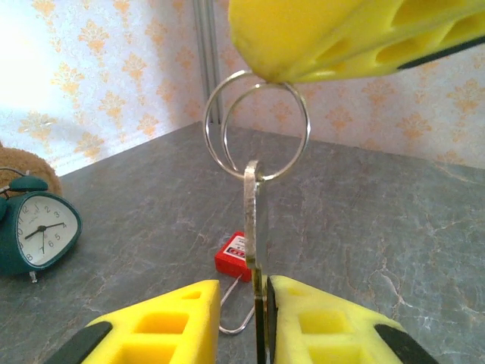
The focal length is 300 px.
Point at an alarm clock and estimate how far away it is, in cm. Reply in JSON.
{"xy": [41, 225], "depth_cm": 31.5}
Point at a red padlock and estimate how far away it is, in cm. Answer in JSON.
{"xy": [229, 258], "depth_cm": 29.6}
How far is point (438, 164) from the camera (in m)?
0.486
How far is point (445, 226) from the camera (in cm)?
34.8
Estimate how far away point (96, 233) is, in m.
0.380
